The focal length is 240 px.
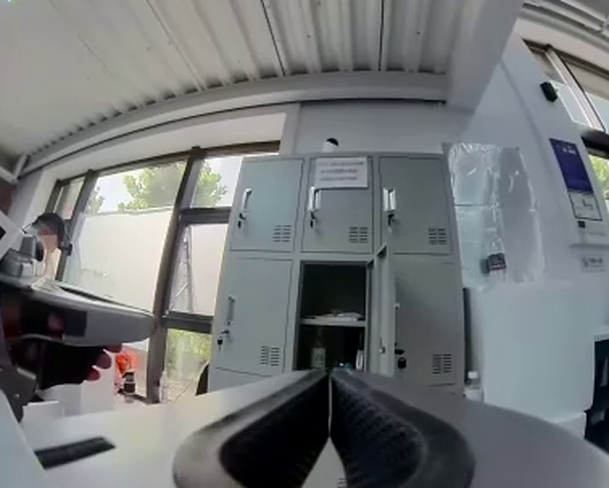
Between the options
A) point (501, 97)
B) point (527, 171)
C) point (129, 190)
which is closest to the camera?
point (527, 171)

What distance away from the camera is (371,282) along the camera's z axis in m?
0.793

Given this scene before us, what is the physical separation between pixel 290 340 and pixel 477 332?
62.7 centimetres

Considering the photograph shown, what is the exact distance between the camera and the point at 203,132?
76.31 inches

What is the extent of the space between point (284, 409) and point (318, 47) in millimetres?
1988

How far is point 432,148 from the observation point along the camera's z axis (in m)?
1.404

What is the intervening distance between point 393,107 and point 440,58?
523mm

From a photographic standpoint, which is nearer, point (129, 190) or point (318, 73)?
point (318, 73)

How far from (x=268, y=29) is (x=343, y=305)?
1.792 m

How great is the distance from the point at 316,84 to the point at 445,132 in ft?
3.243

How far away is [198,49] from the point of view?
146.2 centimetres

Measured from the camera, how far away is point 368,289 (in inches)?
31.29

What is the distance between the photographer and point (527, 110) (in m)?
1.363

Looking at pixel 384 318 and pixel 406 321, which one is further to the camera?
pixel 406 321

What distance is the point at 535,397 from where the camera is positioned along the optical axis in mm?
496

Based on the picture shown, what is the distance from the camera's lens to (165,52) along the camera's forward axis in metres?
1.455

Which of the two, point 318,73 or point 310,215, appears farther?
point 318,73

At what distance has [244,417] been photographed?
0.065 meters

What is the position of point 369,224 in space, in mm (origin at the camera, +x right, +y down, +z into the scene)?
(238, -71, 865)

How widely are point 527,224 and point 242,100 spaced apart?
1.984 m

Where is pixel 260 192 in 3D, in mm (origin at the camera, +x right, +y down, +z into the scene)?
(-186, -214, 1003)

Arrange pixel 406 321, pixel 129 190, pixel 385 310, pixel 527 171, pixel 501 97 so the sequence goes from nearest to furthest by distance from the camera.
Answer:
pixel 385 310 → pixel 406 321 → pixel 527 171 → pixel 501 97 → pixel 129 190

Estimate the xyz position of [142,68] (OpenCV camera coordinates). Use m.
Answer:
(-1.344, -1.403, 1.564)
